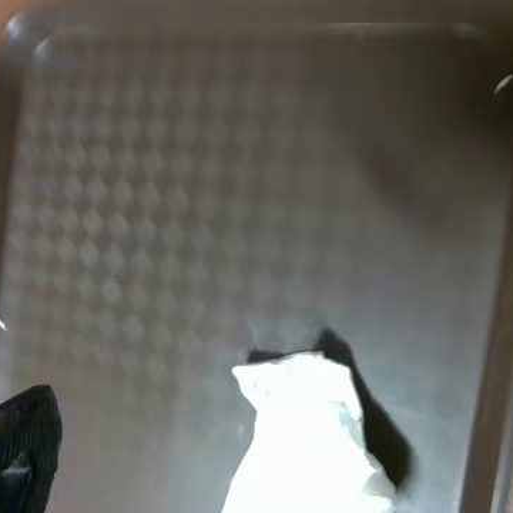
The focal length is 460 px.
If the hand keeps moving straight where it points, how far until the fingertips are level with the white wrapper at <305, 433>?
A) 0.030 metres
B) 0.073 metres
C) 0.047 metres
B) 0.073 metres

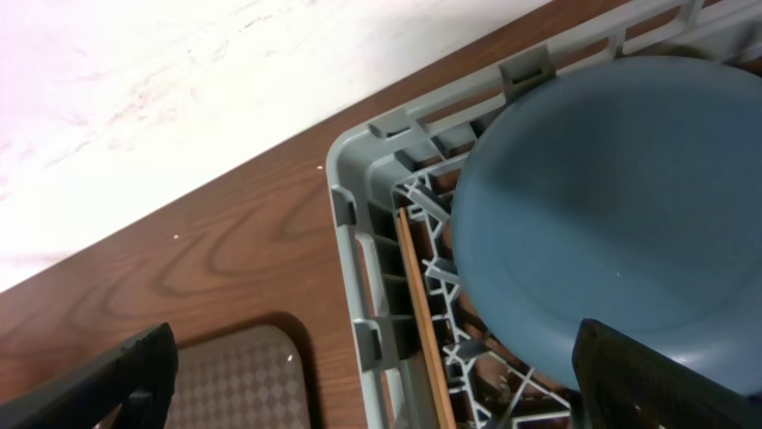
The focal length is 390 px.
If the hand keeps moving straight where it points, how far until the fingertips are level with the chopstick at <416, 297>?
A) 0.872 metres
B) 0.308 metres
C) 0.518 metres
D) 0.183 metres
D) 0.183 metres

